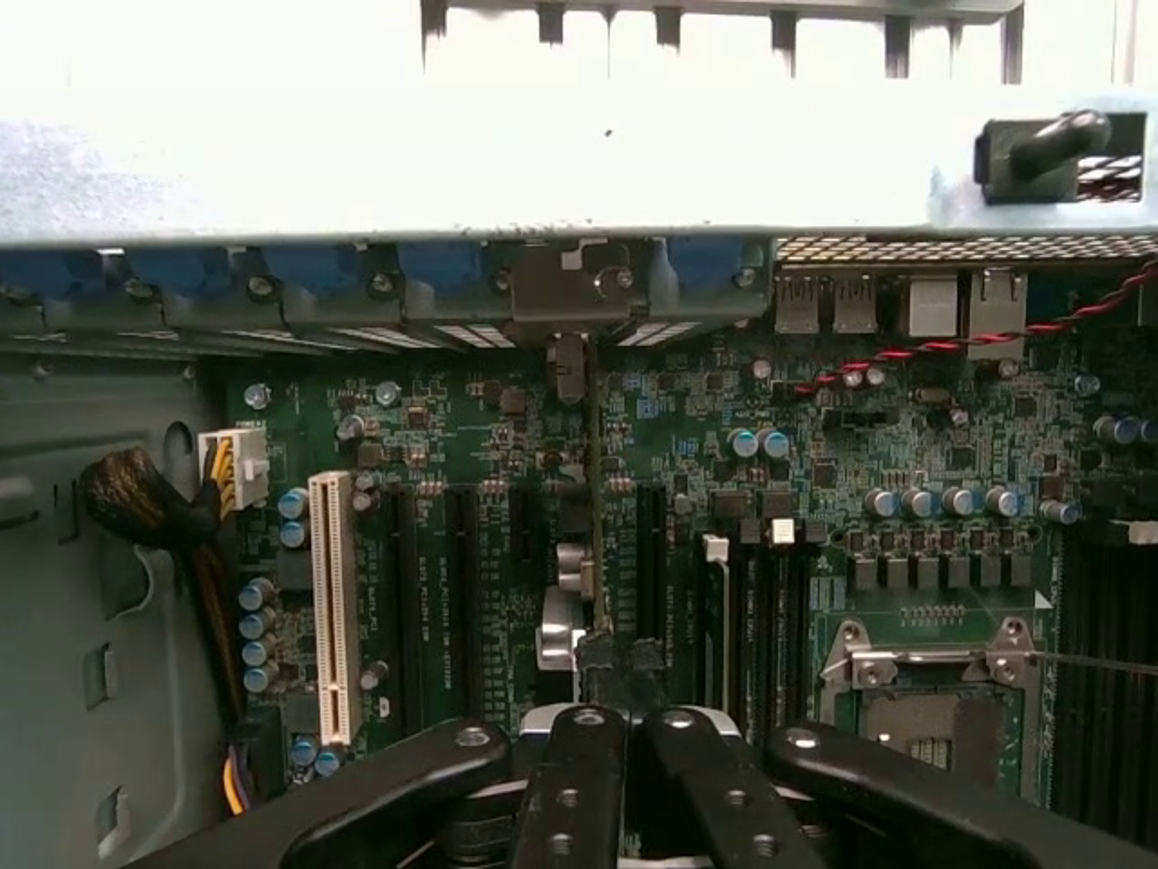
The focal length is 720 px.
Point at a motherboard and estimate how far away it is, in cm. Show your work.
Location: (706, 520)
Endpoints: (237, 521), (1062, 545)
Apparent size = √((1062 - 237)² + (545 - 521)²) = 825 px
Real size ≈ 27.5 cm
Distance from the camera = focal length · real size / apparent size = 720 · 27.5 / 825 = 24.0 cm
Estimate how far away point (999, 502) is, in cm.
22.9
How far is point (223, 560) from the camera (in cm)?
22.0
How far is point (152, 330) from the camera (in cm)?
12.4
